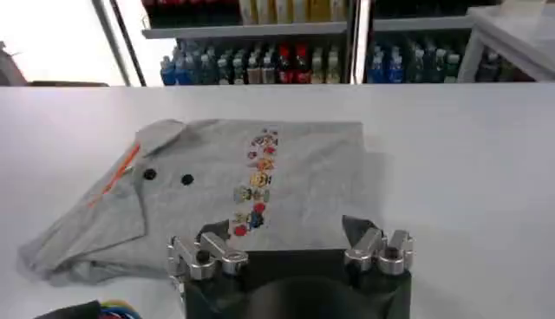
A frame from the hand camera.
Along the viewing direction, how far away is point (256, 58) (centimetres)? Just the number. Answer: 130.9
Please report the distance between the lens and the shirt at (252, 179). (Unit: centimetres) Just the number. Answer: 33.6
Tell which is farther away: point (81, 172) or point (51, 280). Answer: point (81, 172)
